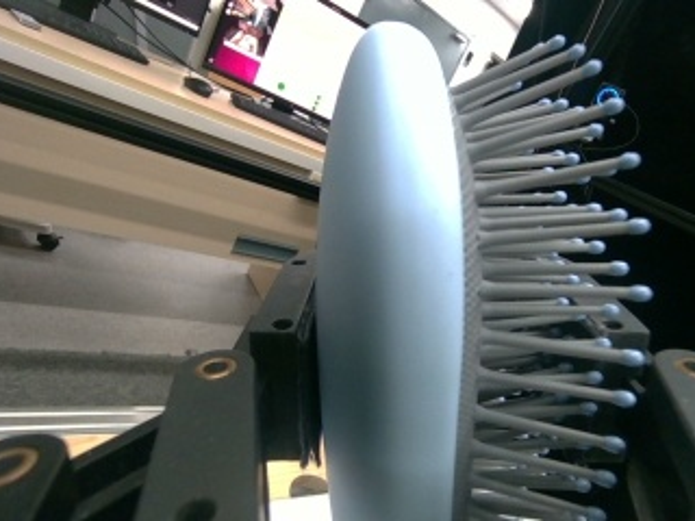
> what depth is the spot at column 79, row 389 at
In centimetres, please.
About 123.5 cm from the camera.
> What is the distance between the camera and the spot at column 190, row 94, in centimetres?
Roughly 126.2 cm from the viewpoint.
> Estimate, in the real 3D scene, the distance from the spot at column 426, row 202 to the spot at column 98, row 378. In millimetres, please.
1428 mm or so.
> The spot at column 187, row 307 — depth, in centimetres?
Approximately 174.2 cm.
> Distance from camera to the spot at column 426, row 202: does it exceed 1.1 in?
Yes.
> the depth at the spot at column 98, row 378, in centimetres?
The depth is 128.7 cm.
